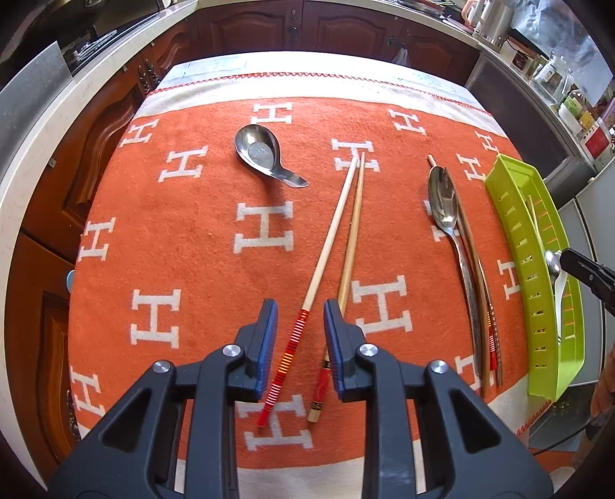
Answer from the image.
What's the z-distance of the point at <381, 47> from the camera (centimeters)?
The camera depth at the point at <381, 47> is 62.9 cm.
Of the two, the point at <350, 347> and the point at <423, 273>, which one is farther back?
Of the pair the point at <350, 347> and the point at <423, 273>, the one farther out is the point at <423, 273>.
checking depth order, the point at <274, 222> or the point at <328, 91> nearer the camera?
Of the point at <274, 222> and the point at <328, 91>, the lower depth value goes to the point at <274, 222>.
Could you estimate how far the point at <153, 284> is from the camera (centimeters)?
The distance from the camera to the point at <153, 284> is 16.0 cm.
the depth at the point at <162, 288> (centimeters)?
The range from the camera to the point at <162, 288> is 15.9 cm.
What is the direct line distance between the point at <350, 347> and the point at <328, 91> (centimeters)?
The Euclidean distance from the point at <350, 347> to the point at <328, 91> measures 31.2 cm.
